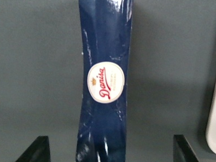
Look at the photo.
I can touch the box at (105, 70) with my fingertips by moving 0.001 m to the left, 0.052 m up and 0.008 m back.
